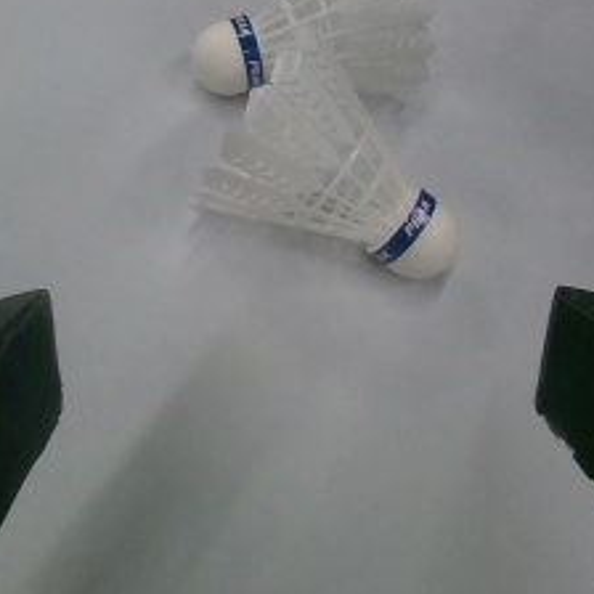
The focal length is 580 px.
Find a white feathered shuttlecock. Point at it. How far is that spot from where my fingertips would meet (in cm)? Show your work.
Where the fingertips would meet: at (290, 319), depth ≈ 11.4 cm
White feathered shuttlecock: at (359, 1), depth ≈ 19.3 cm
Ahead = object depth - fingertip depth = 19.3 - 11.4 = 7.9 cm
Right of the fingertips ≈ 3.0 cm
Down from the fingertips ≈ -10.2 cm
Straight-line distance = sqrt(ahead^2 + right^2 + down^2) = sqrt(7.9^2 + 3.0^2 + (-10.2)^2) = 13.2 cm
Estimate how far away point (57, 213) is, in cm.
18.0
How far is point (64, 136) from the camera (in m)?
0.197
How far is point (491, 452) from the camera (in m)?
0.162
